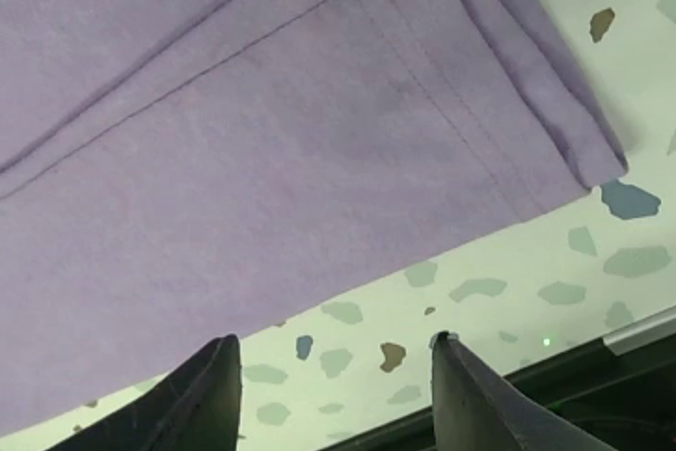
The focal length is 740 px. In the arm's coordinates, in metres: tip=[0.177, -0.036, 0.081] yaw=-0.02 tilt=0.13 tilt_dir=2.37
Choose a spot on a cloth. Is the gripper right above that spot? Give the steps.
Cloth: at (149, 90)
Spot straight below the gripper: (361, 126)
Error right in the picture ≈ -0.058 m
Error up in the picture ≈ 0.008 m
Picture right, in the arm's axes = (cos(yaw), sin(yaw)) = (cos(-0.02), sin(-0.02)) = (1.000, -0.020)
Picture up, in the arm's axes = (-sin(yaw), cos(yaw)) = (0.020, 1.000)
Move = error right × picture right + error up × picture up = -0.058 × (1.000, -0.020) + 0.008 × (0.020, 1.000) = (-0.058, 0.009) m
Goal = tip + move = (0.177, -0.036) + (-0.058, 0.009) = (0.119, -0.027) m
Length of the move = √((-0.058)² + 0.009²) = 0.059 m
Lined up (within 0.02 m)? 0.059 ≥ 0.02, so no
